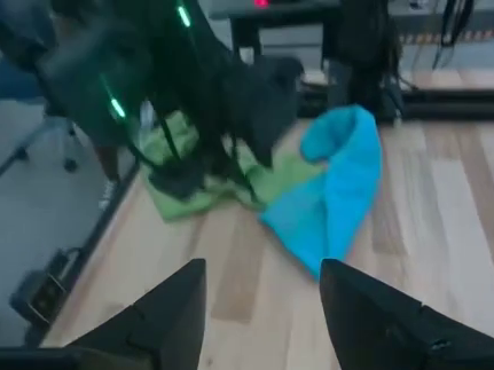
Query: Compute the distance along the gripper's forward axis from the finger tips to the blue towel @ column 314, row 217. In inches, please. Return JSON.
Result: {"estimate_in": 14.0}
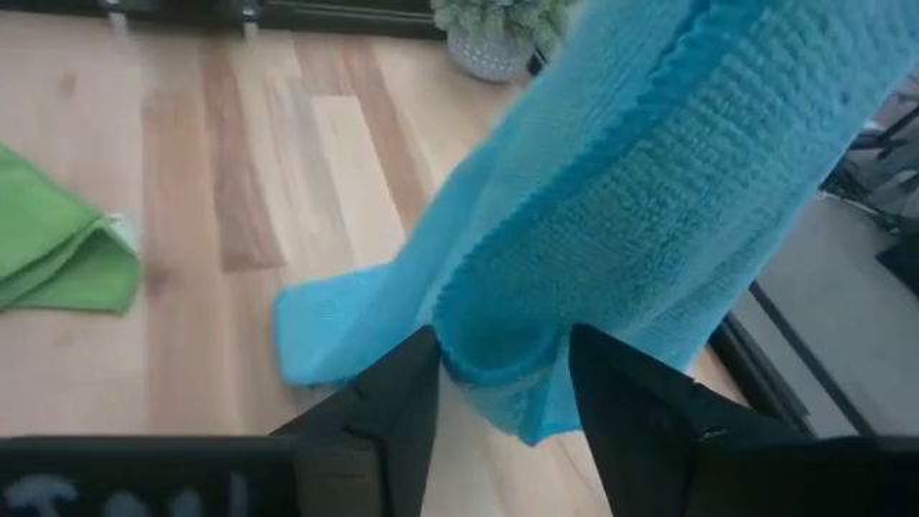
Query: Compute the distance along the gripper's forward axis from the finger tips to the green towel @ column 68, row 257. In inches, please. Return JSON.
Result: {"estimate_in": 6.2}
